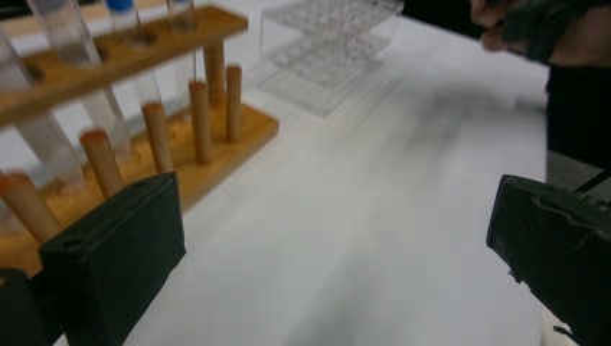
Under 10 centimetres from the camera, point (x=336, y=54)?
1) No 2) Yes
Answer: 1
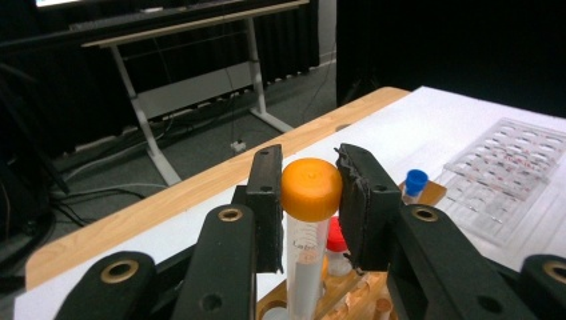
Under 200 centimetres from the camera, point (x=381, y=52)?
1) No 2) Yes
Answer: 2
